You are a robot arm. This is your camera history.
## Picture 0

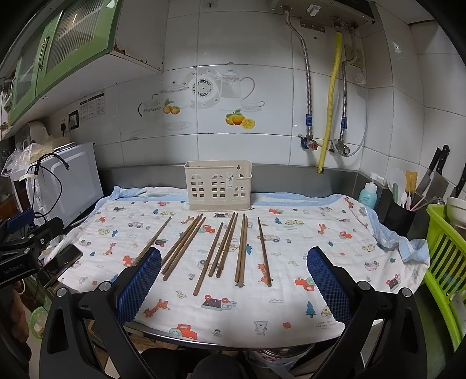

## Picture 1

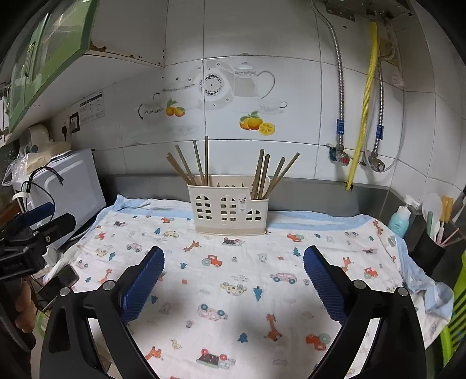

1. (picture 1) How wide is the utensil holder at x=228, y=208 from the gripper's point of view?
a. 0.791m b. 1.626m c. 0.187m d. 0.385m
c
